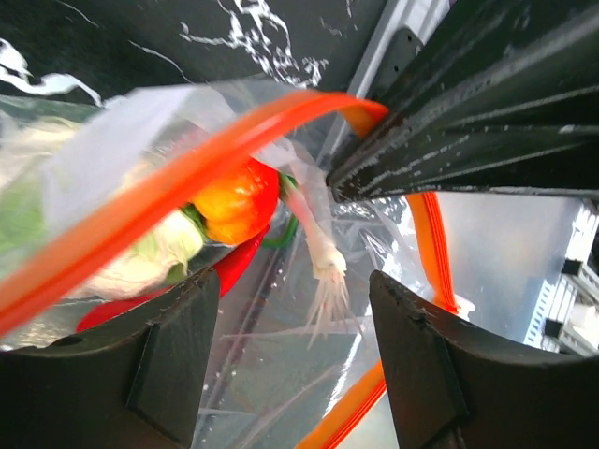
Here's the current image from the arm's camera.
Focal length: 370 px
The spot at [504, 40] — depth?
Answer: 6.8 centimeters.
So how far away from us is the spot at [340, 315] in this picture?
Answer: 37.9 centimeters.
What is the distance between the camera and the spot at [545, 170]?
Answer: 9.5 centimeters.
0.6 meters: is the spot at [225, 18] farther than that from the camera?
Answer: No.
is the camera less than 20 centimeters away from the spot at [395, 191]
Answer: Yes.
